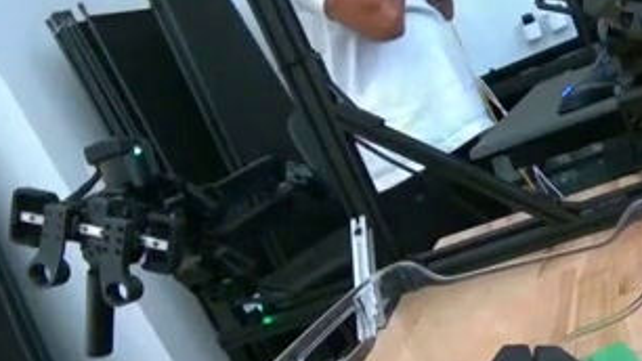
the spot at pixel [66, 66] camera range	3.027 m
the spot at pixel [22, 154] camera range	2.902 m
the spot at pixel [403, 263] camera range	0.766 m
the spot at pixel [173, 231] camera range	0.849 m
the spot at pixel [11, 173] camera range	2.941 m
